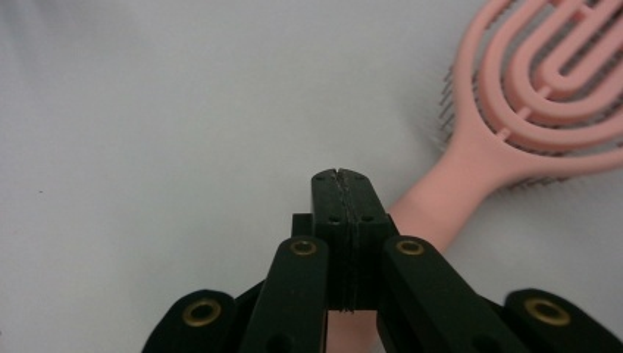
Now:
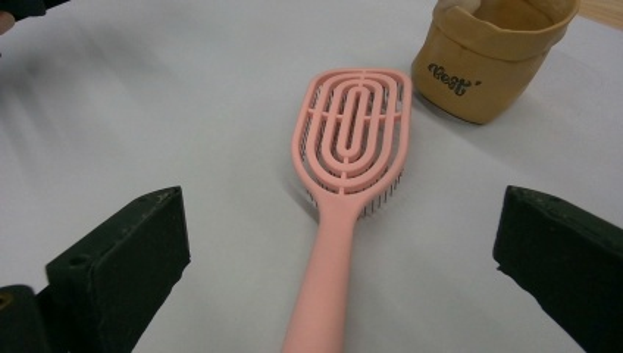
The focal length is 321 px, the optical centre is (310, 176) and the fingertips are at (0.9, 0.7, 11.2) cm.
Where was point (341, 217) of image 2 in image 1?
[478, 169]
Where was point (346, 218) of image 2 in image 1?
[484, 175]
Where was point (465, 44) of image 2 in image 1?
out of view
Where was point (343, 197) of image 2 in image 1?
[499, 144]
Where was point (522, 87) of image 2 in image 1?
out of view
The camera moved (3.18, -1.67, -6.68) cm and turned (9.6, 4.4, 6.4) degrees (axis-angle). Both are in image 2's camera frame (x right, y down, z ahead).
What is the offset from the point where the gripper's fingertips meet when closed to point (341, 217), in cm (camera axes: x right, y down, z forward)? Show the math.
In image 1: (478, 169)
Lens distortion: small
Corrected for the turn = (478, 169) rotated by (-9.6, -4.4, -6.4) degrees = (450, 205)
Shift in x = 450 − 341 = 109 px
Pixels from centre = 450 − 310 = 140 px
Depth = (focal length × move right − pixels from centre × move ahead) ÷ shift = (321 × 3.18 − 140 × (-6.68)) ÷ 109 = (1020.78 − (-935.2)) ÷ 109 = 1955.98 ÷ 109 = 17.9 cm
Right of the camera = (x − centre x) × depth ÷ focal length = (341 − 310) × 17.9 ÷ 321 = 1.7 cm
Down from the camera = (y − centre y) × depth ÷ focal length = (217 − 176) × 17.9 ÷ 321 = 2.3 cm
From the fingertips = (right, down, depth) − fingertips = (1.7, 2.3, 17.9) − (0.9, 0.7, 11.2) = (0.8, 1.6, 6.7) cm
Between the fingers? no
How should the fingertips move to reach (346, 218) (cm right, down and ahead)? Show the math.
In image 1: (484, 175)
Lens distortion: small
Corrected for the turn = (484, 175) rotated by (-9.6, -4.4, -6.4) degrees = (456, 211)
Shift in x = 456 − 346 = 110 px
Pixels from centre = 456 − 310 = 146 px
Depth = (focal length × move right − pixels from centre × move ahead) ÷ shift = (321 × 3.18 − 146 × (-6.68)) ÷ 110 = (1020.78 − (-975.28)) ÷ 110 = 1996.06 ÷ 110 = 18.1 cm
Right of the camera = (x − centre x) × depth ÷ focal length = (346 − 310) × 18.1 ÷ 321 = 2.0 cm
Down from the camera = (y − centre y) × depth ÷ focal length = (218 − 176) × 18.1 ÷ 321 = 2.4 cm
From the fingertips = (right, down, depth) − fingertips = (2.0, 2.4, 18.1) − (0.9, 0.7, 11.2) = (1.1, 1.7, 6.9) cm
Between the fingers? no
